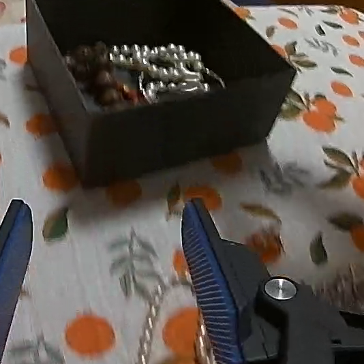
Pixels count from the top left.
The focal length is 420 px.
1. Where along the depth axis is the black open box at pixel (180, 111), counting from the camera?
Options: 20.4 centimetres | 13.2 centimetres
20.4 centimetres
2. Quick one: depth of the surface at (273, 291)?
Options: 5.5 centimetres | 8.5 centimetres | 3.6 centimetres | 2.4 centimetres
8.5 centimetres
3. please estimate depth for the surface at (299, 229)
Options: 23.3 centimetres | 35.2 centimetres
23.3 centimetres
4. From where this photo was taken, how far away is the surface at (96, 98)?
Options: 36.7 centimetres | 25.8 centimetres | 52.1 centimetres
25.8 centimetres
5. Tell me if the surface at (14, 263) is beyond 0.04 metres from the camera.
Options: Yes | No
Yes
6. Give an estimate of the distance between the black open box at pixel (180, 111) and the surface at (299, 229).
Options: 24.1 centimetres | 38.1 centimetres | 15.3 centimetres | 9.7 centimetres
9.7 centimetres
